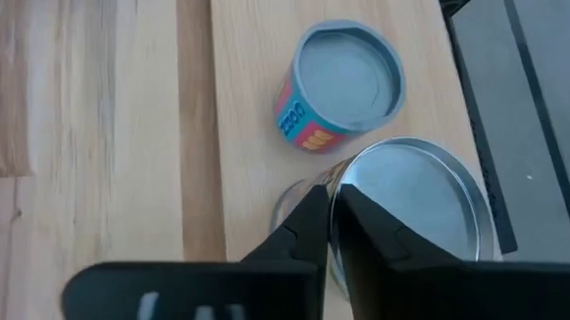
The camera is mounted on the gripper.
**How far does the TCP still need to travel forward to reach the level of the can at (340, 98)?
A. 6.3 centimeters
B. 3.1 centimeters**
A. 6.3 centimeters

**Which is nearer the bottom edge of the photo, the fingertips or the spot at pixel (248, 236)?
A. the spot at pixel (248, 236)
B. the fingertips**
A. the spot at pixel (248, 236)

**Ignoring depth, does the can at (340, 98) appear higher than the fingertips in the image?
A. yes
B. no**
A. yes

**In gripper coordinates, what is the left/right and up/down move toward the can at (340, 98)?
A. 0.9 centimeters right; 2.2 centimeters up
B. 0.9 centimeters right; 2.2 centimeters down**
A. 0.9 centimeters right; 2.2 centimeters up

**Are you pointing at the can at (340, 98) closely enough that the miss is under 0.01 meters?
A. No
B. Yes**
A. No

